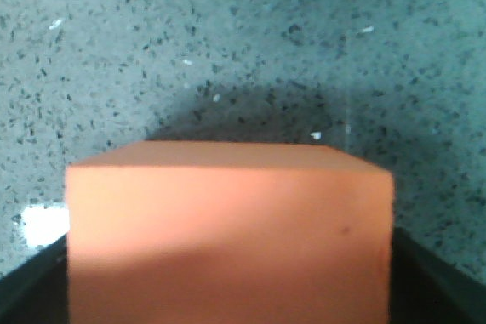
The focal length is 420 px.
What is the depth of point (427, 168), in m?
0.136
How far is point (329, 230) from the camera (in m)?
0.077
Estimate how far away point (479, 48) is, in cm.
13.3
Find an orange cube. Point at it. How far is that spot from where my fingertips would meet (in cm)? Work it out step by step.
Where the fingertips would meet: pixel (236, 253), depth ≈ 11.7 cm
Orange cube: pixel (229, 225), depth ≈ 7.8 cm
Forward = object depth - fingertip depth = 7.8 - 11.7 = -3.9 cm
Right of the fingertips ≈ -0.2 cm
Down from the fingertips ≈ -1.6 cm
Straight-line distance = sqrt(forward^2 + right^2 + down^2) = sqrt((-3.9)^2 + (-0.2)^2 + (-1.6)^2) = 4.2 cm
